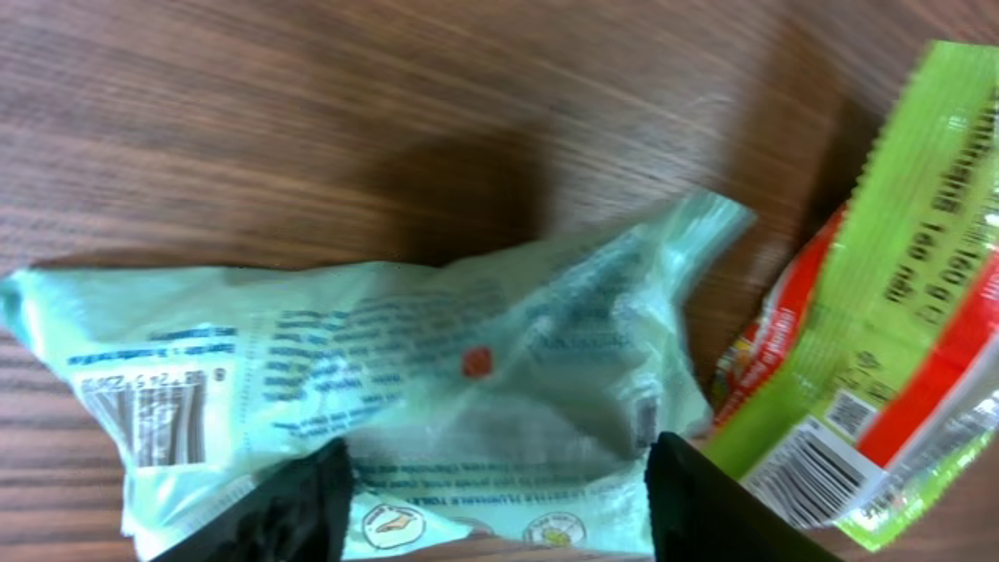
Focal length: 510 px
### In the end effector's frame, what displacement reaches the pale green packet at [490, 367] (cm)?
Left: 0.1 cm; up: 2.1 cm; forward: 0.1 cm.

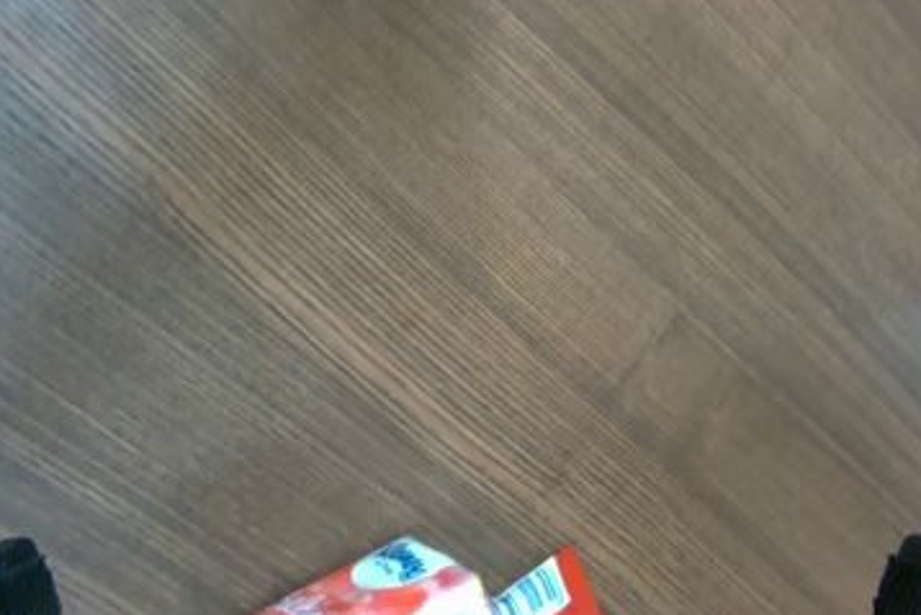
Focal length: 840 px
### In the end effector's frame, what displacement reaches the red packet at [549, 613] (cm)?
Right: 2.5 cm; down: 14.2 cm; forward: 12.7 cm.

